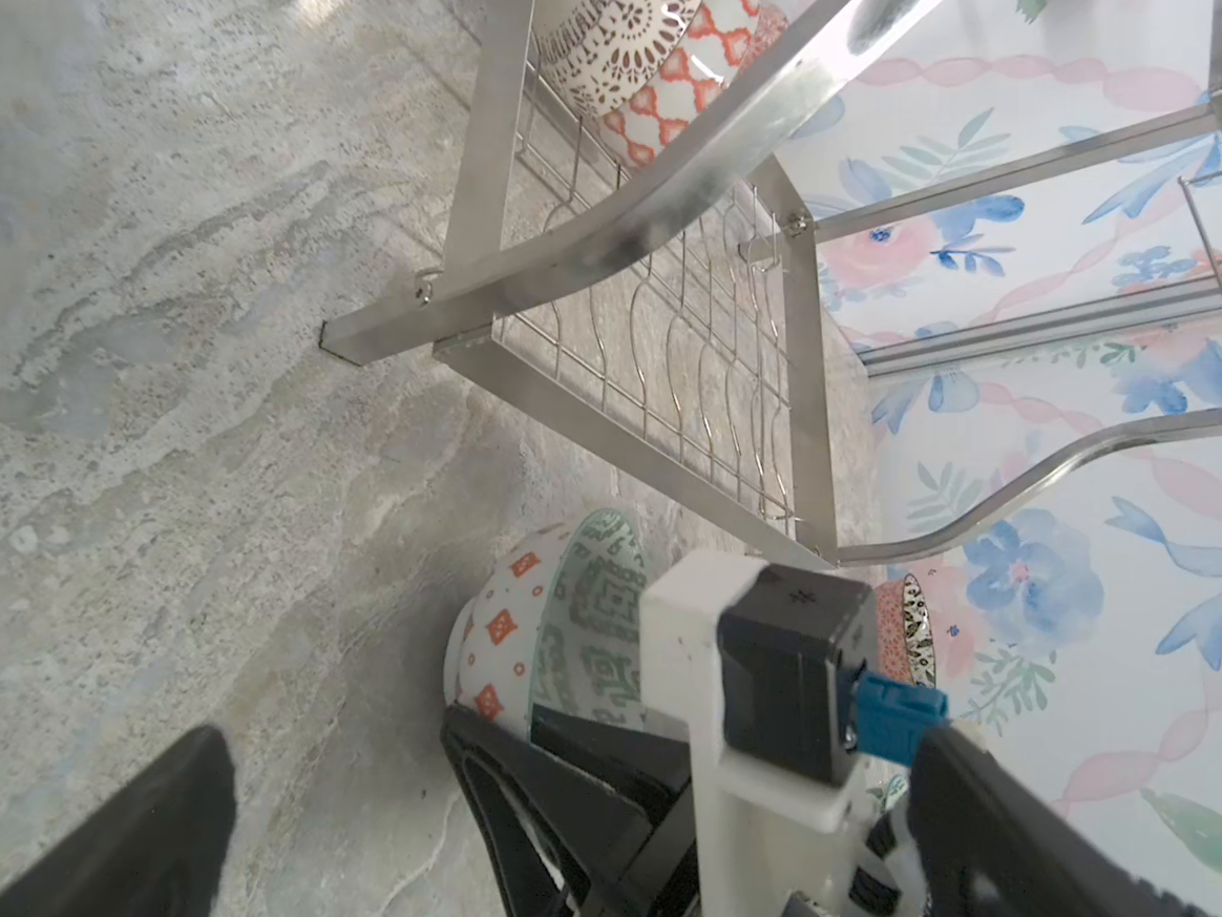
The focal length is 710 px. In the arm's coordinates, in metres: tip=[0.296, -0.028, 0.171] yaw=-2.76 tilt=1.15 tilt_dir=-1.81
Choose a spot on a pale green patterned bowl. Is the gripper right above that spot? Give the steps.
Pale green patterned bowl: at (592, 618)
Going straight down, the gripper lands at: (82, 713)
Error right in the image: about 0.181 m
Error up in the image: about 0.027 m
Image right, in the arm's axes = (cos(yaw), sin(yaw)) = (cos(-2.76), sin(-2.76)) = (-0.928, -0.372)
Image up, in the arm's axes = (-sin(yaw), cos(yaw)) = (0.372, -0.928)
Move = error right * image right + error up * image up = 0.181 * (-0.928, -0.372) + 0.027 * (0.372, -0.928) = (-0.158, -0.092) m
Goal = tip + move = (0.296, -0.028) + (-0.158, -0.092) = (0.138, -0.120) m
Distance to move = sqrt((-0.158)^2 + (-0.092)^2) = 0.183 m
Lined up (within 0.02 m)? 0.183 >= 0.02, so no
